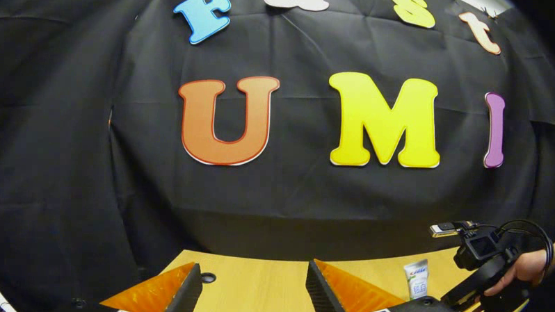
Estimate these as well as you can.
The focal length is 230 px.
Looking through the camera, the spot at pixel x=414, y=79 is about 55.2 centimeters away.
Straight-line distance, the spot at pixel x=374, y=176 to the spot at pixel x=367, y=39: 49.0 centimeters.
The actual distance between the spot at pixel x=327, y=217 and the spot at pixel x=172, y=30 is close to 91.6 centimeters.
